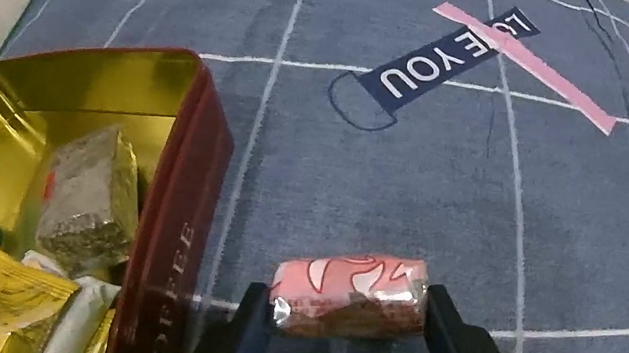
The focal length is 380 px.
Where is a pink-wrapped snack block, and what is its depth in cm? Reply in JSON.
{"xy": [351, 295], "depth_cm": 10.7}
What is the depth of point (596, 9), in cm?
24.1
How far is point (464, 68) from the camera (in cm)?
19.6
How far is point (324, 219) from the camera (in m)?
0.154
